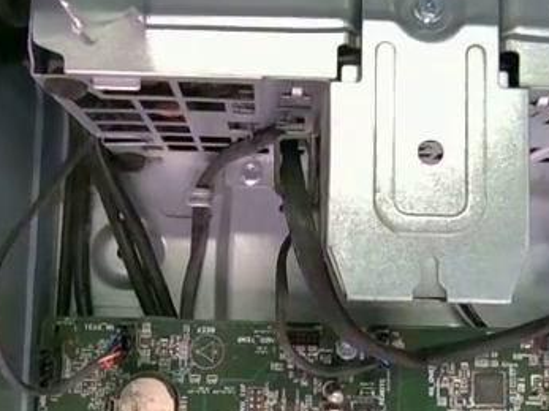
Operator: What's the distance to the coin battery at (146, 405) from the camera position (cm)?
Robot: Estimated at 21.6 centimetres.
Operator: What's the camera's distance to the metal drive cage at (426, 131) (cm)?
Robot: It's about 15.3 centimetres away.
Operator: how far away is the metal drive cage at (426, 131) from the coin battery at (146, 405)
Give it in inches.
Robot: roughly 5.3 inches
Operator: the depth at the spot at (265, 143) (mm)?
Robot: Roughly 209 millimetres from the viewpoint.
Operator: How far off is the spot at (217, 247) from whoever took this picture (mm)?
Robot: It's 246 millimetres away.
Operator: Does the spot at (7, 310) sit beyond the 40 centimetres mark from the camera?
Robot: No
